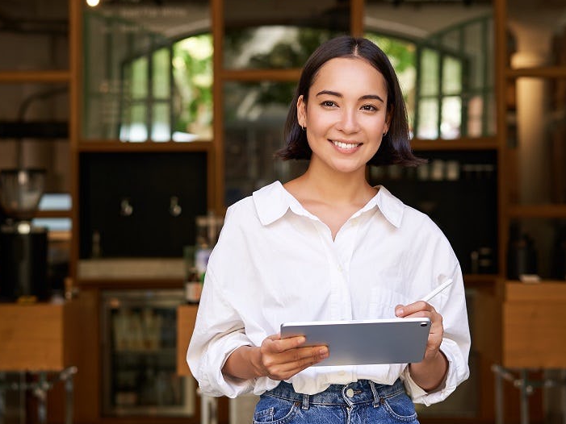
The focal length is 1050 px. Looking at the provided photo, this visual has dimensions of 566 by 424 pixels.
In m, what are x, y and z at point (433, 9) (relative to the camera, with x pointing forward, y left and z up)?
(6.06, -0.87, 1.18)

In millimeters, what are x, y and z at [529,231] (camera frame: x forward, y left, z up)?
(5965, -1398, -112)

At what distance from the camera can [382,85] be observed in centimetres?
192

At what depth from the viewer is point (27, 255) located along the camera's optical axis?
4621 millimetres

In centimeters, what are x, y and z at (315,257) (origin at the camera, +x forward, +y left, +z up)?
(188, -6, -8)

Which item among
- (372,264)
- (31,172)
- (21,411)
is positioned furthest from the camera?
(31,172)

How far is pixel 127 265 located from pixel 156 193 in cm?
55

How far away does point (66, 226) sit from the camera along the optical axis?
596 cm

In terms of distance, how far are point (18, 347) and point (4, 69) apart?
2163 mm

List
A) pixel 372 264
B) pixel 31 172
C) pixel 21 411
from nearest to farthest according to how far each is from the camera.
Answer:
pixel 372 264, pixel 21 411, pixel 31 172

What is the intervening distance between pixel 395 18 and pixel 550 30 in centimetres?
90

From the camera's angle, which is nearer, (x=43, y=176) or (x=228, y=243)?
(x=228, y=243)

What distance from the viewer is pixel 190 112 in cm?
608

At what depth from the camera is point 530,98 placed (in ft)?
19.8

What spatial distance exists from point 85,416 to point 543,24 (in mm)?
3483

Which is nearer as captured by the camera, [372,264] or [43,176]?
[372,264]

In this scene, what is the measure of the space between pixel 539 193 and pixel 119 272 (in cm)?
242

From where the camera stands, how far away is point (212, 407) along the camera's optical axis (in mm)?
4668

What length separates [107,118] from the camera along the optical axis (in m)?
6.04

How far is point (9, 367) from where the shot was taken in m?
4.45

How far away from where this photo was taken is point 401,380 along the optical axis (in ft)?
6.35

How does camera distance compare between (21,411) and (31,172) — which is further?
(31,172)

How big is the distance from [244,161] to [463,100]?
131 centimetres
